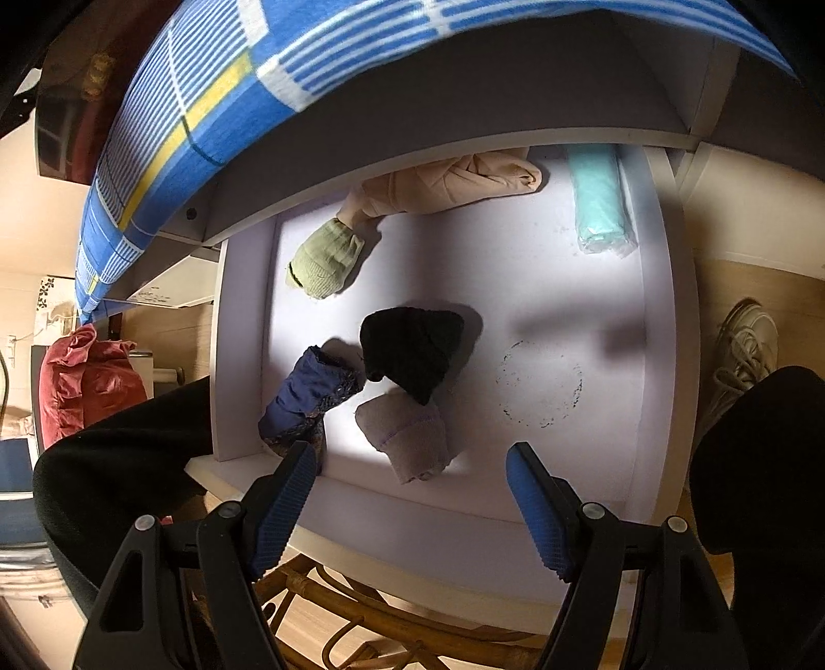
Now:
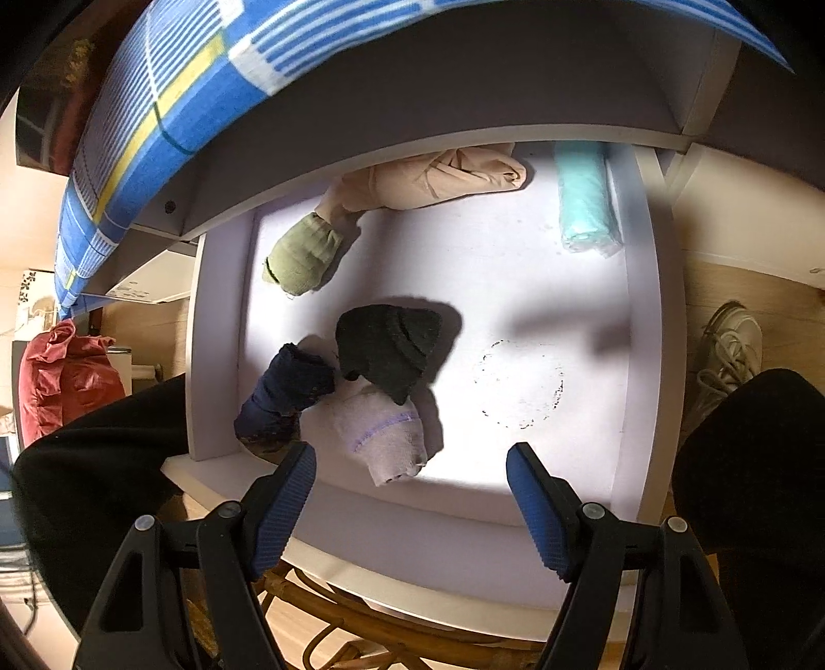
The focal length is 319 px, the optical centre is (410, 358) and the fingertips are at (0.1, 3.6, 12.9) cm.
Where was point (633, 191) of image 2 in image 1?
[645, 192]
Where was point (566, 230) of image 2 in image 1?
[582, 231]
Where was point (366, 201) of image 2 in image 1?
[386, 207]
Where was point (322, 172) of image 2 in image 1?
[341, 179]
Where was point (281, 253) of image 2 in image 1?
[303, 258]
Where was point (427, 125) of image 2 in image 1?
[443, 132]
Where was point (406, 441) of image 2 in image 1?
[428, 440]
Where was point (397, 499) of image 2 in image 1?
[419, 498]
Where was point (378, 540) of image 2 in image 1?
[400, 537]
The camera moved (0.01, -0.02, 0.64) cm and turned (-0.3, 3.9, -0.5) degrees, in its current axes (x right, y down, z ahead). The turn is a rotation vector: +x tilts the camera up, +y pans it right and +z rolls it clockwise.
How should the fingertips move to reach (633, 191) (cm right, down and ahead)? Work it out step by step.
Same point in image 1: (645, 192)
Lens distortion: too large to triangulate
Depth ≈ 15.0 cm
Right of the camera ≈ 14.7 cm
Down from the camera ≈ -11.0 cm
From the fingertips = (right, down, depth) - fingertips = (14.7, -11.0, 15.0) - (0.1, 3.6, 12.9) = (14.6, -14.6, 2.1) cm
Would the fingertips close on that exact spot? no
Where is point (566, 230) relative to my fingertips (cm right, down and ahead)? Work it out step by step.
Same point in image 1: (582, 231)
Lens distortion: too large to triangulate
Depth ≈ 19.7 cm
Right of the camera ≈ 11.3 cm
Down from the camera ≈ -9.2 cm
From the fingertips = (right, down, depth) - fingertips = (11.3, -9.2, 19.7) - (0.1, 3.6, 12.9) = (11.2, -12.8, 6.8) cm
Would the fingertips close on that exact spot? no
